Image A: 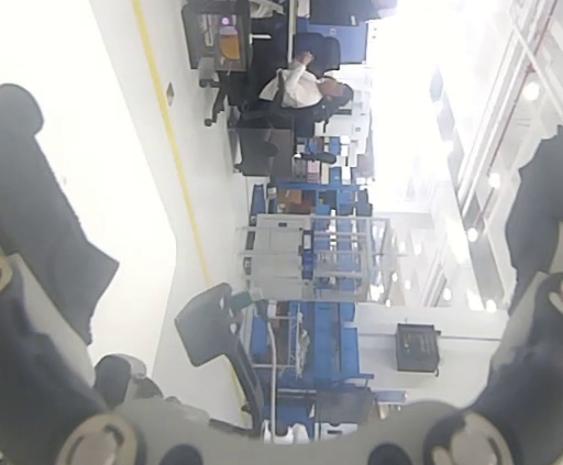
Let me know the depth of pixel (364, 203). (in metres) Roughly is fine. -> Approx. 7.3 m
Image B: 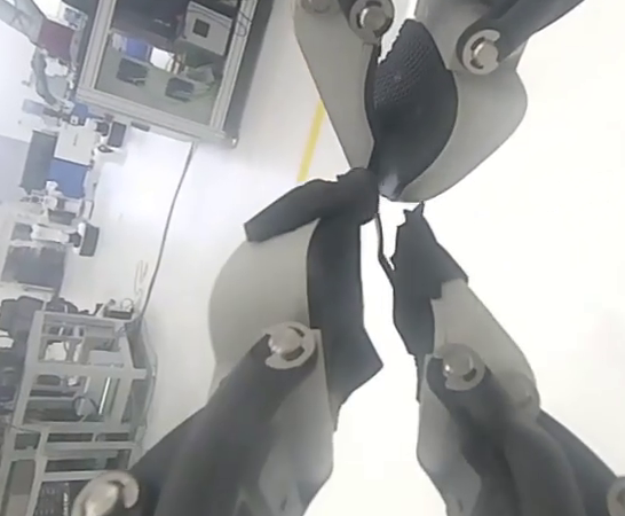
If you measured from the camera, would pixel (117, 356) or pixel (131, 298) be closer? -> Pixel (117, 356)
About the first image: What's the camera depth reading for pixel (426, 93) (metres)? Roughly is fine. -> Approx. 7.3 m
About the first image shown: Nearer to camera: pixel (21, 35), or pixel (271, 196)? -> Pixel (21, 35)
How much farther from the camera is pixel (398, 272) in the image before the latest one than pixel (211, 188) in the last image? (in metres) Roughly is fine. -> 4.6 m
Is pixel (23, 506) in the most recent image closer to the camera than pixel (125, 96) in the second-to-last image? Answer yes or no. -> No
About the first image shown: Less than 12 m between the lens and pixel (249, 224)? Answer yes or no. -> Yes
